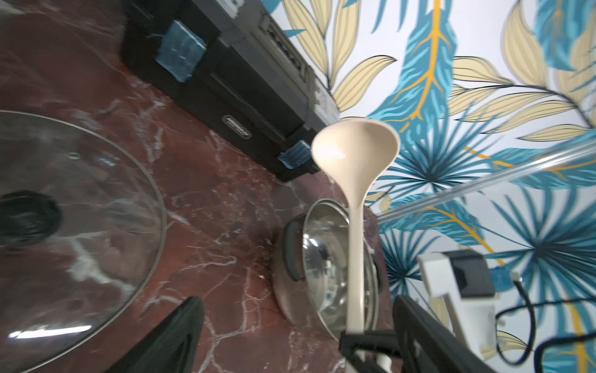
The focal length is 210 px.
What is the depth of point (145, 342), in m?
0.07
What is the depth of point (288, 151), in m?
0.44
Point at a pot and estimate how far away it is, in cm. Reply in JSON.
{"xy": [311, 246], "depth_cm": 53.7}
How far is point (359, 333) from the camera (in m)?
0.20
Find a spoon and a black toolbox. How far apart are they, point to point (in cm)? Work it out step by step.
Spoon: at (357, 145), depth ~ 23.7 cm
Black toolbox: at (212, 51), depth ~ 30.6 cm
Difference in the image plane ~ 24.0 cm
Depth difference = 30.6 - 23.7 = 6.9 cm
Distance = sqrt(difference in the image plane**2 + depth difference**2) = sqrt(24.0**2 + 6.9**2) = 25.0 cm
